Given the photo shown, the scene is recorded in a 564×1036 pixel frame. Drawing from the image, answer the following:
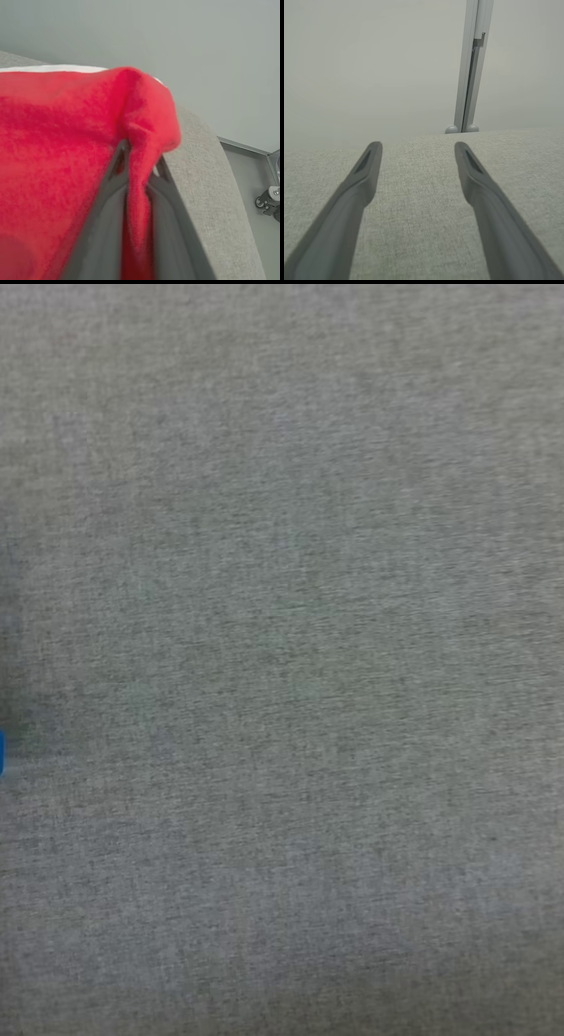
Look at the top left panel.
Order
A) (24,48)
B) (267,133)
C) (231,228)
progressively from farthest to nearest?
(267,133)
(24,48)
(231,228)

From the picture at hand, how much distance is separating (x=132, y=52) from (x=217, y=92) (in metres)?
0.24

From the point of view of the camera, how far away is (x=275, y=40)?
440 millimetres

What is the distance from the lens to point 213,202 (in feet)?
0.69

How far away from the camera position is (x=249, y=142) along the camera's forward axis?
76.8cm

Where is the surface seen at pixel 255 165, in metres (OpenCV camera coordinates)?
(0.384, 0.084, 0.764)

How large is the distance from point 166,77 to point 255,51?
0.19 m

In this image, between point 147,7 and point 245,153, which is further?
point 245,153

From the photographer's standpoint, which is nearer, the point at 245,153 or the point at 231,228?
the point at 231,228

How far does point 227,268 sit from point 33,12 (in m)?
0.45

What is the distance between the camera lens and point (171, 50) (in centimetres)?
45.7

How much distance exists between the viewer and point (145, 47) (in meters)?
0.45

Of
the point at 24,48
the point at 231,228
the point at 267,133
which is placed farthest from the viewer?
the point at 267,133

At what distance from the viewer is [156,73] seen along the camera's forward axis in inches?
19.94

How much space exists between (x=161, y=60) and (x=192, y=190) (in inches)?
13.74

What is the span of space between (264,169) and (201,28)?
21.94 inches

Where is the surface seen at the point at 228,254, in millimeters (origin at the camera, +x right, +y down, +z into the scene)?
(71, 92, 185)

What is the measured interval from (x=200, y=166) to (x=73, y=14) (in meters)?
0.34

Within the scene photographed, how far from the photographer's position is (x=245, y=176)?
2.371 ft

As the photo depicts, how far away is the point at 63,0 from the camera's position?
365 mm

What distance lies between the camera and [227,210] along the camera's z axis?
0.22m

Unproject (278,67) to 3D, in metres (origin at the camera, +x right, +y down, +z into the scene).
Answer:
(0.304, -0.162, 0.496)

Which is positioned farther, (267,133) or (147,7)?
(267,133)
